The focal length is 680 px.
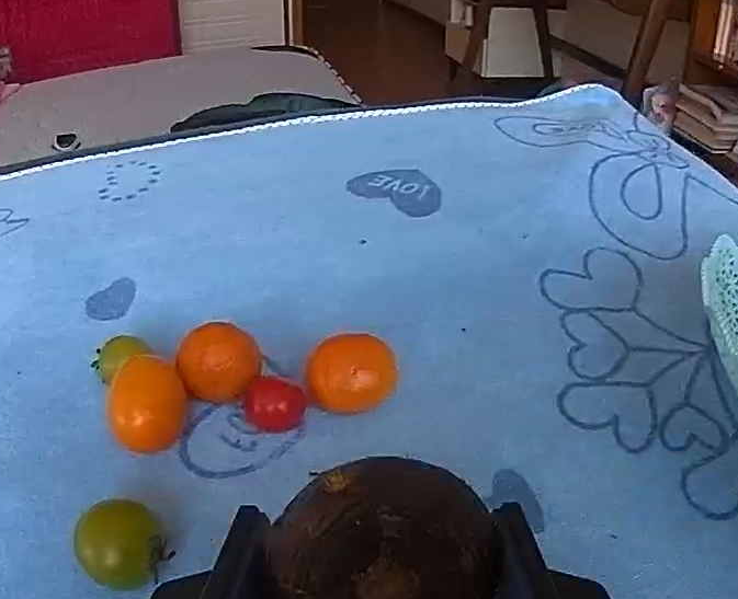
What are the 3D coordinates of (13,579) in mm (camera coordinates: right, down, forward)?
(-143, 109, 226)

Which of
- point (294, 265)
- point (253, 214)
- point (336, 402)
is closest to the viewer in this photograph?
point (336, 402)

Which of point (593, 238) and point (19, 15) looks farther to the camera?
point (19, 15)

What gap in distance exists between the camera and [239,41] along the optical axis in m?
3.242

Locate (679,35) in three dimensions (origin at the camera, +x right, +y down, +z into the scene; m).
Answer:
(0.975, -0.857, 1.873)

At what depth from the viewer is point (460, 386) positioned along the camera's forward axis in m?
0.324

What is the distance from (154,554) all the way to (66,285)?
21.5 centimetres

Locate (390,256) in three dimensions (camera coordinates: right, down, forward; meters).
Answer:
(0.013, -0.026, 0.410)

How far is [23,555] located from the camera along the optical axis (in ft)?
0.771

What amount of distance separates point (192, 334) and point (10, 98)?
6.858 feet

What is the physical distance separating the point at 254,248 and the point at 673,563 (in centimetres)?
30.0

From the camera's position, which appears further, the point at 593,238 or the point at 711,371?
the point at 593,238

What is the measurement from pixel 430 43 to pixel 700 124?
2542mm

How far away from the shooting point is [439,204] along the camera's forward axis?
0.462 metres

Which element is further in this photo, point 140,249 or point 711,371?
point 140,249

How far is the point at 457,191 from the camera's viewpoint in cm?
47.7

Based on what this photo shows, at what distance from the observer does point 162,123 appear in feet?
5.228

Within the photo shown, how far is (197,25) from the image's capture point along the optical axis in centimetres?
310.4

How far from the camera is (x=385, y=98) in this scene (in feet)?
9.866

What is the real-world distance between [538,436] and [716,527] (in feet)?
0.303

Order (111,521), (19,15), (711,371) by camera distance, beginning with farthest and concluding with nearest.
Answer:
1. (19,15)
2. (711,371)
3. (111,521)

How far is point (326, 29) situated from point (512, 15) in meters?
1.792

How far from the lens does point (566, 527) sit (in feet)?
0.845
